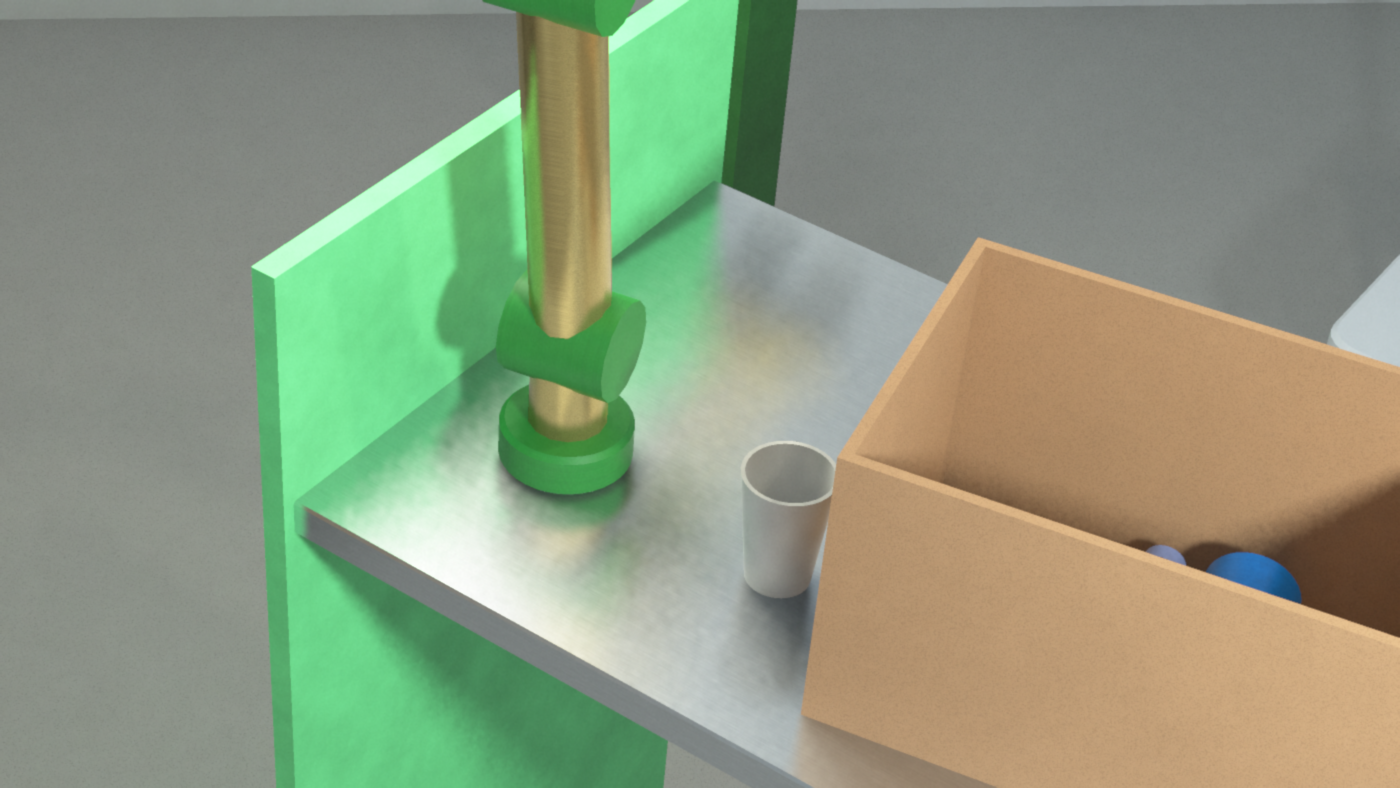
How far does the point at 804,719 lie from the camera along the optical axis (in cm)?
162.5

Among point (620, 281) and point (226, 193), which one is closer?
point (620, 281)

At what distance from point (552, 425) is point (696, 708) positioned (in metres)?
0.250

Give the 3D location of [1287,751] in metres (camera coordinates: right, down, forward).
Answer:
(0.346, 0.211, 1.475)

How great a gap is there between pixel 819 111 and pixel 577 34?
2.439 meters

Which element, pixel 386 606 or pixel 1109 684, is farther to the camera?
pixel 386 606

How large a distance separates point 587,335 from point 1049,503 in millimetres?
352

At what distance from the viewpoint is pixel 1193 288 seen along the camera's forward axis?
3.638 m

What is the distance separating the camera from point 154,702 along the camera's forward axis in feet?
9.362

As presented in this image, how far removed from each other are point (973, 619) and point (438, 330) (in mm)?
503

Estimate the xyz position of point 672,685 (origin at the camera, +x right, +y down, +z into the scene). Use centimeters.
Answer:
(-1.8, 19.1, 164.0)

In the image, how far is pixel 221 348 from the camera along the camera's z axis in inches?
132.41

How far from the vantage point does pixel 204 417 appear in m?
3.250

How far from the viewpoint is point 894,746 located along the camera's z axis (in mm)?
1609

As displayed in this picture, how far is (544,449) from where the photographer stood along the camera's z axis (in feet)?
5.782

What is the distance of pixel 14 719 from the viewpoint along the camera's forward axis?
110.93 inches

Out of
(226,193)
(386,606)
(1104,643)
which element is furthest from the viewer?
(226,193)
